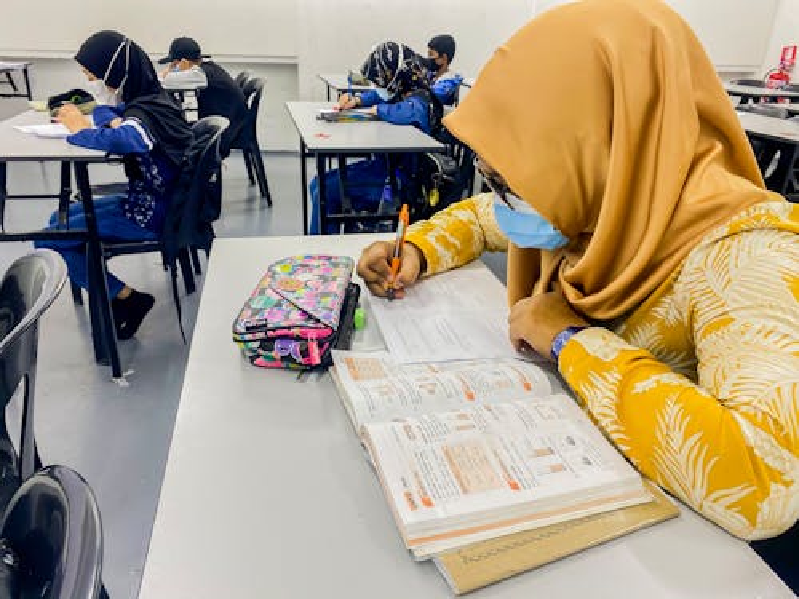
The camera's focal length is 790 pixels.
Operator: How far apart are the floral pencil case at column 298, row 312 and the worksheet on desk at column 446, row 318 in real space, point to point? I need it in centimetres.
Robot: ~21 centimetres
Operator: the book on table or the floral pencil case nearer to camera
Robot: the book on table
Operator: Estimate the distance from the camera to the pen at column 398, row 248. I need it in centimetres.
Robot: ~114 centimetres
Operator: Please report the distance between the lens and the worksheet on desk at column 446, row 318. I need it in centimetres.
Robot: ~106 centimetres
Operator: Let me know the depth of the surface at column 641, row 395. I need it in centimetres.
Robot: ~81 centimetres
